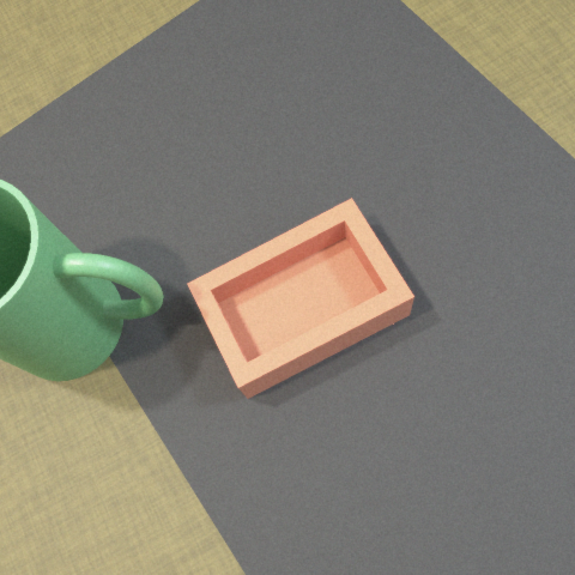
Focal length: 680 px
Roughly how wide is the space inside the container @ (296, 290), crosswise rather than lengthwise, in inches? 1.6
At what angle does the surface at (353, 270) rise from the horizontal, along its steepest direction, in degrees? 0
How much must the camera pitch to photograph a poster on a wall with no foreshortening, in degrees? 70
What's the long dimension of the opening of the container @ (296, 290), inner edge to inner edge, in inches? 2.9
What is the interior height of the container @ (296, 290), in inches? 0.8
